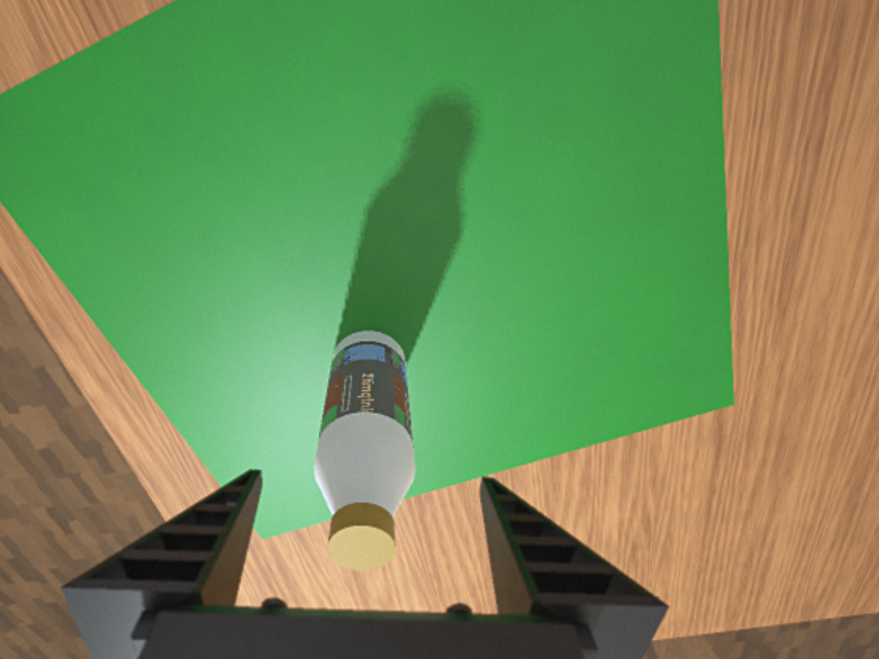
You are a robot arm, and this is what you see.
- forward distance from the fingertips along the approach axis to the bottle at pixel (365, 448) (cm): 7.6
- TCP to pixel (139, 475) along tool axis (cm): 19.6
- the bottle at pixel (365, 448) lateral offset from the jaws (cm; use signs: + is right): -0.6
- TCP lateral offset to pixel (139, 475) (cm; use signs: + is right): -20.3
